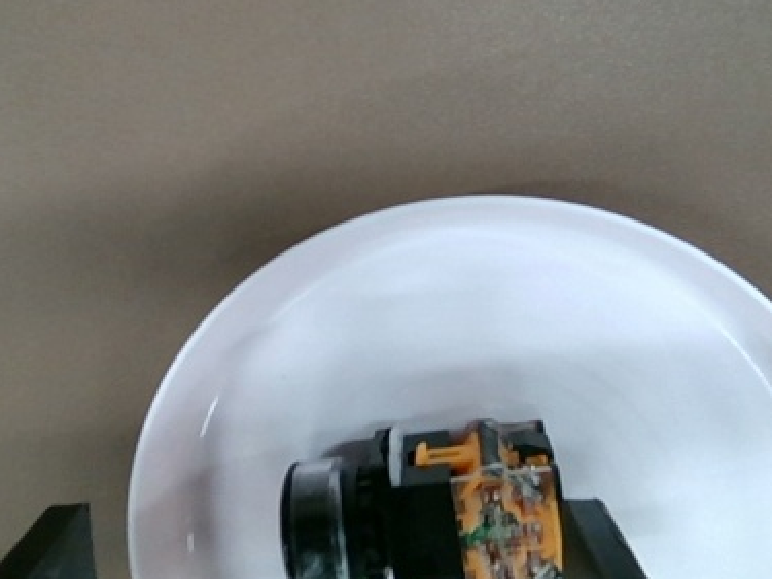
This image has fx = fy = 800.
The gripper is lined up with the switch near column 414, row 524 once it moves 1.9 centimeters to the right and 1.3 centimeters down.
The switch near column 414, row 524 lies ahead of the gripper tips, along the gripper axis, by 2.1 centimeters.
